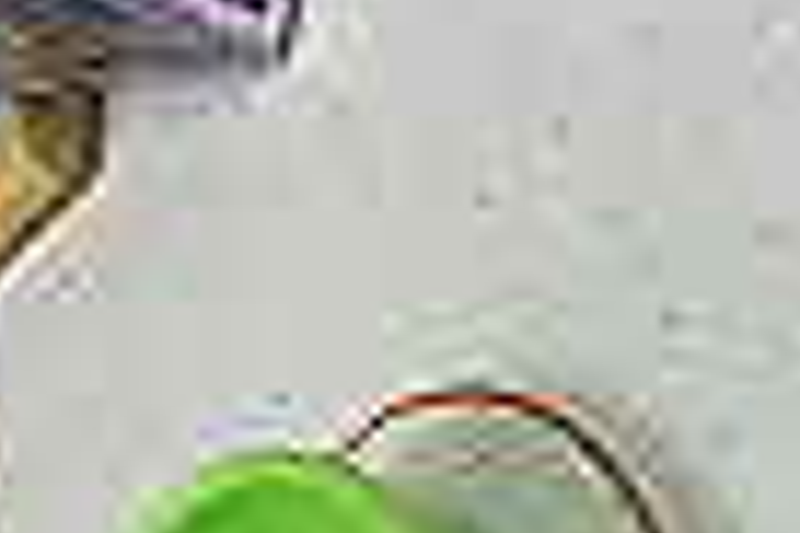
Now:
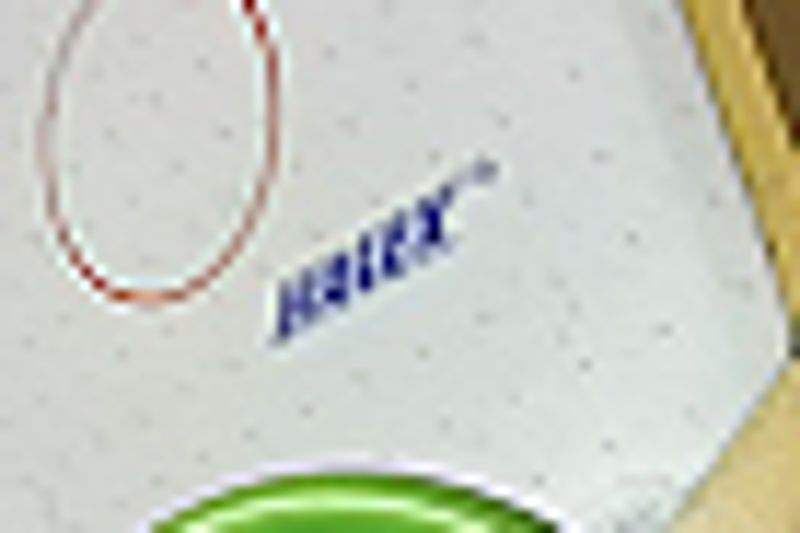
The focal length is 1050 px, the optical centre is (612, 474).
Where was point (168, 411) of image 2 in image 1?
out of view
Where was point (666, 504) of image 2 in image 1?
out of view
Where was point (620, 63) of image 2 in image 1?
out of view
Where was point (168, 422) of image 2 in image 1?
out of view
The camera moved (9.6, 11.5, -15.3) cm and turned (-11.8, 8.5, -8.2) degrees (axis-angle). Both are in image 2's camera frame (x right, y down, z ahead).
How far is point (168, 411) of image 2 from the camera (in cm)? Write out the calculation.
Same point in image 1: out of view, so can't triangulate
Depth ≈ 37.8 cm
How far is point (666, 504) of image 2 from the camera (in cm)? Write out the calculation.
Same point in image 1: out of view, so can't triangulate
Depth ≈ 28.6 cm
